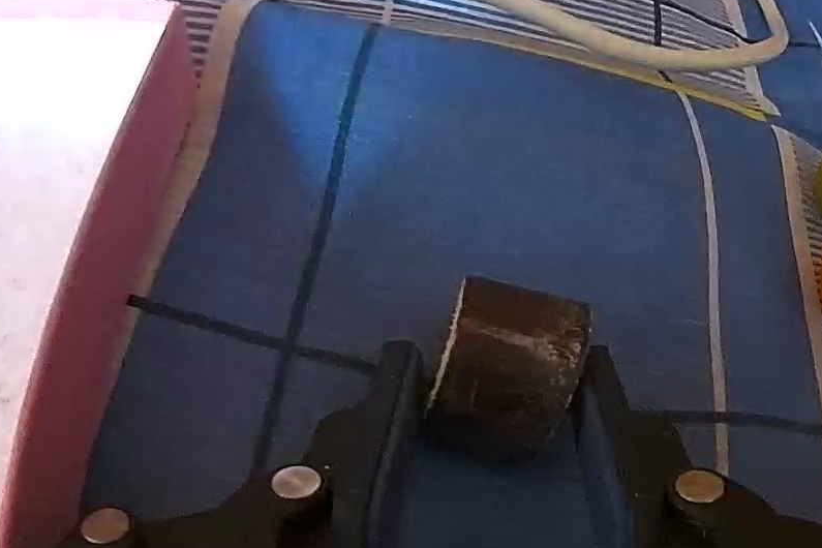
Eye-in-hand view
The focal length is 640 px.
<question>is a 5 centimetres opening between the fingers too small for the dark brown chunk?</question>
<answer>Nope.</answer>
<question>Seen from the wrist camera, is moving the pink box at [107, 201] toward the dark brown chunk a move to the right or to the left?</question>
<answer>right</answer>
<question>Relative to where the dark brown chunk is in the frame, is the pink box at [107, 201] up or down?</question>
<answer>up</answer>
